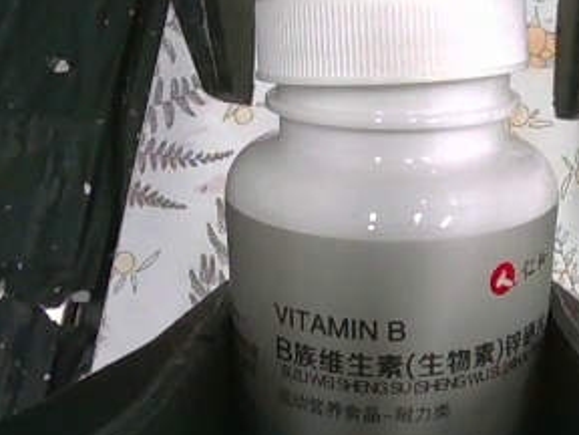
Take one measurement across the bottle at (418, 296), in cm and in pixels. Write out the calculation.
Actual span ≈ 4.7 cm
Edges: (231, 304), (548, 292)
Apparent span = √((548 − 231)² + (304 − 292)²) = 317 px
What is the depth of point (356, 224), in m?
0.100
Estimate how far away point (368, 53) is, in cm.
9.9
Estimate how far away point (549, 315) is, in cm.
12.7
